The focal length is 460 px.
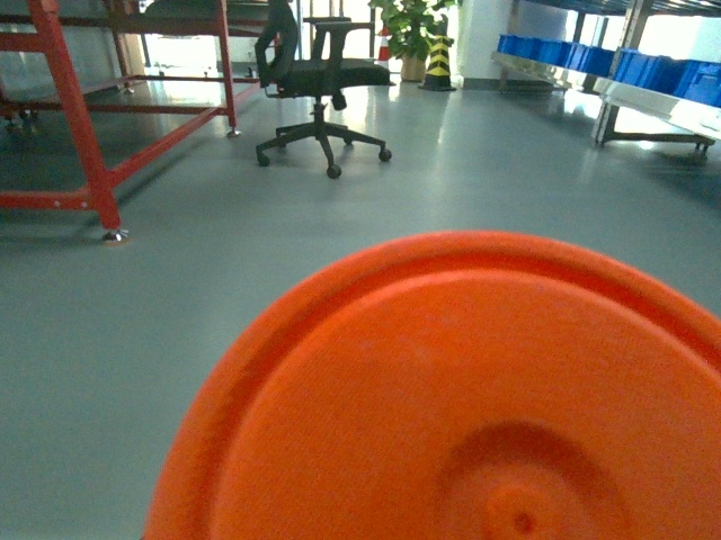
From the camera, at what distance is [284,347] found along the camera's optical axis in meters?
0.100

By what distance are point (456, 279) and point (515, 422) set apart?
0.032 m

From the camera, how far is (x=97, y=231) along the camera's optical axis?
1.505 meters

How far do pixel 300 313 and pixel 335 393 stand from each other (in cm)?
1.9

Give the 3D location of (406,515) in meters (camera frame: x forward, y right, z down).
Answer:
(0.090, 0.007, 0.047)

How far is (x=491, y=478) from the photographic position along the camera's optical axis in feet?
0.302

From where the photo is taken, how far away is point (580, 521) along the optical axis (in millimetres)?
88

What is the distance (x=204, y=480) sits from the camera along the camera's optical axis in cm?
9.4

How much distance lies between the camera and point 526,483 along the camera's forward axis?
0.296 feet

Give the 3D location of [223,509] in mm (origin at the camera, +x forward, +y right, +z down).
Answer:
(92, -29, 46)

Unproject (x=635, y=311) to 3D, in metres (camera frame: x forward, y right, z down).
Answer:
(0.098, 0.058, 0.006)

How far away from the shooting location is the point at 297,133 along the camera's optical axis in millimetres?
2176

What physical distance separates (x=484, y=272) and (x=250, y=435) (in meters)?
0.062

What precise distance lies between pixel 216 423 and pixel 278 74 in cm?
203.1

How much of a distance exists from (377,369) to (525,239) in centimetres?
4.5

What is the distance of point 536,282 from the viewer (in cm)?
10.0

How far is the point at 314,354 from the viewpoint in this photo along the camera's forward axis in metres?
0.098

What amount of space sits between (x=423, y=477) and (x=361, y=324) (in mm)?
34
